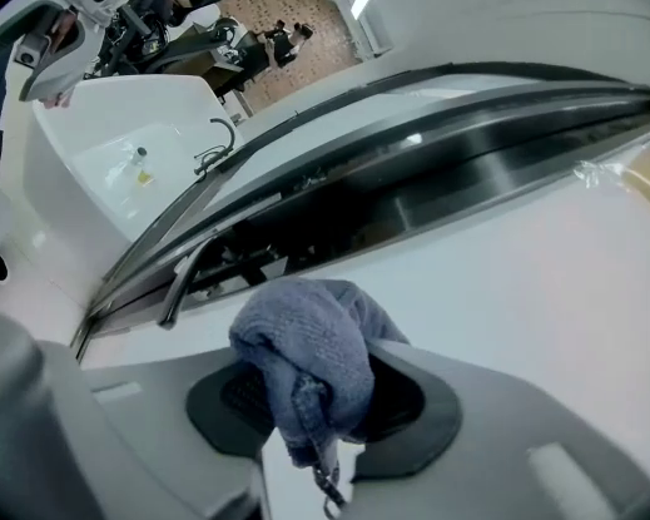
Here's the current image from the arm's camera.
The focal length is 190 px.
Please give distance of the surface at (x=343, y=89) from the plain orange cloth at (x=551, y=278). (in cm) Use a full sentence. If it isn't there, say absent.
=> absent
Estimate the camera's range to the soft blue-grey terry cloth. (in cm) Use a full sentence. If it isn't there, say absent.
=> From the lens, the soft blue-grey terry cloth is about 7.1 centimeters away.
